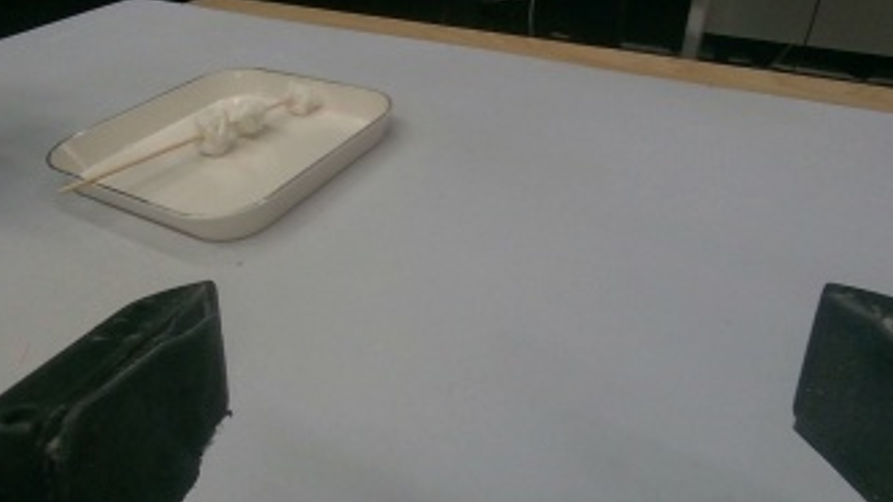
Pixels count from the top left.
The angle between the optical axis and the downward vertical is 52°.
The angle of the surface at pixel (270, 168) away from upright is 90°.
